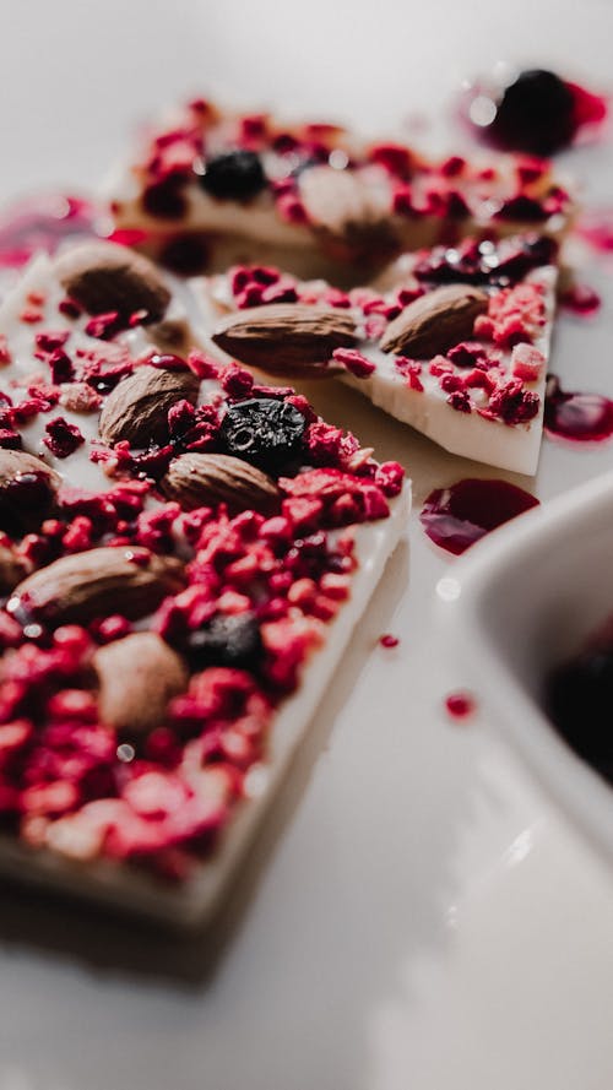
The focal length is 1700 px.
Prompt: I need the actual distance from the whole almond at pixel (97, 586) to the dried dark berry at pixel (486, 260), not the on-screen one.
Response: 8.7 cm

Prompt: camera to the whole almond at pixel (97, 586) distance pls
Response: 21.1 cm

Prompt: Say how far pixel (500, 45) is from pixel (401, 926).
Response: 17.6 cm

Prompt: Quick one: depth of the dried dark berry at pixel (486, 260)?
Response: 25.9 cm

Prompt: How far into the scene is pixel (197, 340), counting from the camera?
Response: 25.3 cm

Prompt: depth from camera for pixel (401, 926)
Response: 20.2 cm

